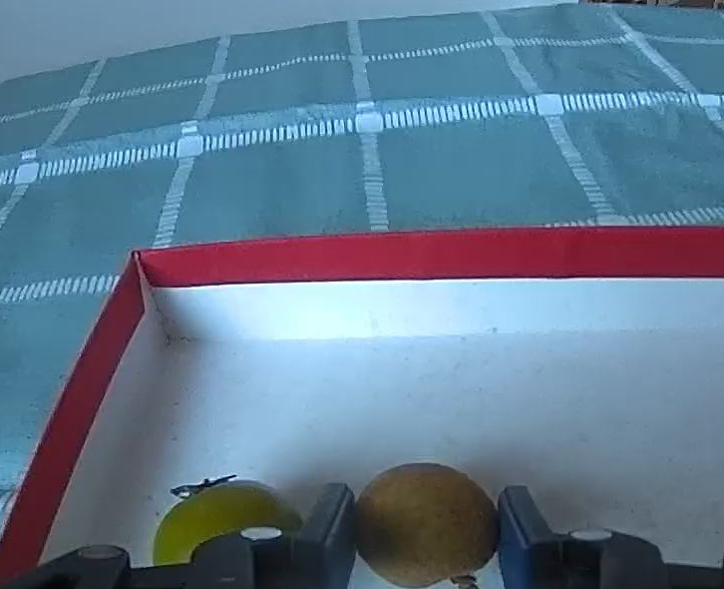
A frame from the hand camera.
- the point at (201, 103) observed depth: 0.409 meters
- distant one of the point at (512, 68), the point at (289, 375): The point at (512, 68)
- the point at (723, 491) to the point at (512, 68) dist: 0.299 meters
- the point at (723, 491) camera depth: 0.172 meters
- the point at (256, 378) depth from viewpoint: 0.223 meters
